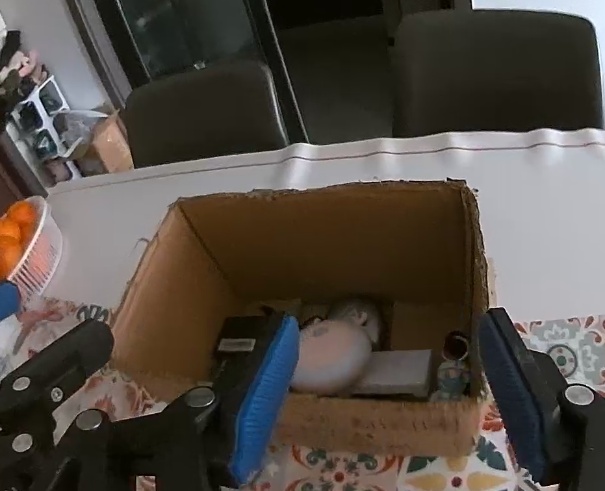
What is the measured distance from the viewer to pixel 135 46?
151.8cm

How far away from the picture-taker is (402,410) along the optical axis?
0.536 feet

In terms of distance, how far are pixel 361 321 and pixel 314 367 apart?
70mm

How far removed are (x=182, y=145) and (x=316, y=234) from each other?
1.637ft

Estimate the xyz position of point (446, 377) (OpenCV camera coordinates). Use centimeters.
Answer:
(10.6, 10.3, 28.1)

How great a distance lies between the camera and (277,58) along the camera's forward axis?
4.733 feet

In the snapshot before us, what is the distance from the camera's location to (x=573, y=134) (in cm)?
43.8

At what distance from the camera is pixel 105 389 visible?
0.41 metres

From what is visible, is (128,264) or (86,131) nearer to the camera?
(128,264)

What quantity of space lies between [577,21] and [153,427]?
2.440 feet

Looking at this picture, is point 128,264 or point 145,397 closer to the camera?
point 145,397

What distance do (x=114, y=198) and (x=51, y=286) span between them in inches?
7.86

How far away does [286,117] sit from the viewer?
162.3 cm

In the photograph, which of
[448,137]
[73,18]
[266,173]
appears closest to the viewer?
[448,137]

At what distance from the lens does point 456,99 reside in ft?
2.04

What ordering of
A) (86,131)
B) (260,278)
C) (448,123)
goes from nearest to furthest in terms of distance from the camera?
(260,278)
(448,123)
(86,131)

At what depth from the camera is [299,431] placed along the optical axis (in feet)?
0.80

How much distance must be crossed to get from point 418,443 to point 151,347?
19.8 centimetres

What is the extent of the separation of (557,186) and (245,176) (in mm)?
427

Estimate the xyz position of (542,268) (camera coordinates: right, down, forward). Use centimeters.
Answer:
(22.9, 2.6, 33.8)

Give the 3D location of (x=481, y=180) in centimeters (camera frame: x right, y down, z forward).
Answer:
(21.3, -7.8, 44.1)

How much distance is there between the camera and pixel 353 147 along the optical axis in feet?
1.82

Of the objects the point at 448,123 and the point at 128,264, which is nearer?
the point at 128,264
